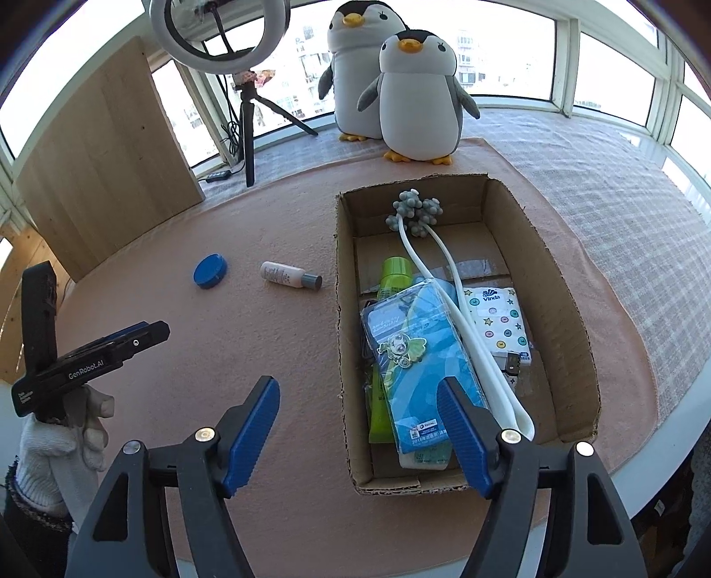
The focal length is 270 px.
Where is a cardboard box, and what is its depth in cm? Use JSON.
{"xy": [494, 245], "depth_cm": 26.2}
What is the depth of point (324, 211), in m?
0.348
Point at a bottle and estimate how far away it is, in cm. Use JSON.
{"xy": [280, 274], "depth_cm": 28.1}
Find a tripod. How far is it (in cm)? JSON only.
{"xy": [248, 91], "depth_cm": 34.0}
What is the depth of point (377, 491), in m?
0.126
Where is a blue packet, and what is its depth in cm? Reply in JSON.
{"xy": [413, 338], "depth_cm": 17.9}
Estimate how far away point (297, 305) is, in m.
0.278
